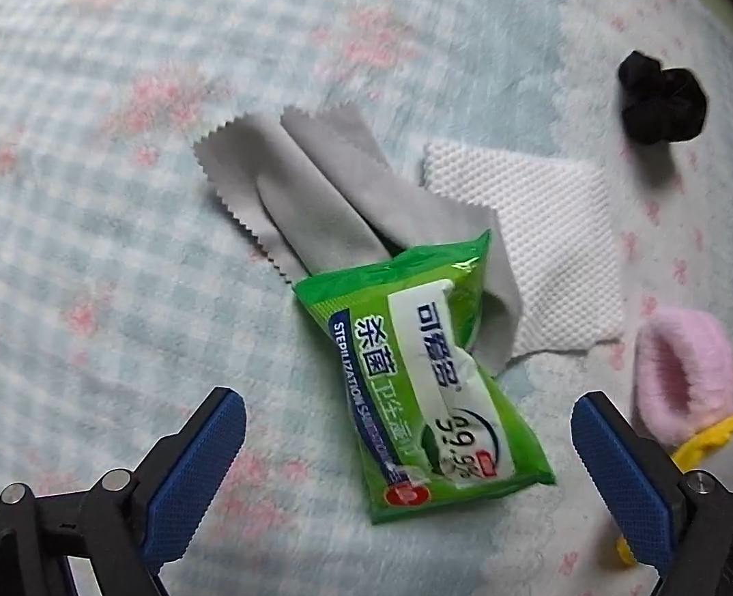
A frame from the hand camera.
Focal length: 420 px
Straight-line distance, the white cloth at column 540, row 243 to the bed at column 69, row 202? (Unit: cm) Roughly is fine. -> 22 cm
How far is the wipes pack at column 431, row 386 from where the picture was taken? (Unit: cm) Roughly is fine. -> 13 cm
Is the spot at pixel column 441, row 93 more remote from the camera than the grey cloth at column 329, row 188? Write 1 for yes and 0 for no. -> 1
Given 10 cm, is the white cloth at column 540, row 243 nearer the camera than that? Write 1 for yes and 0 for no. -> 0
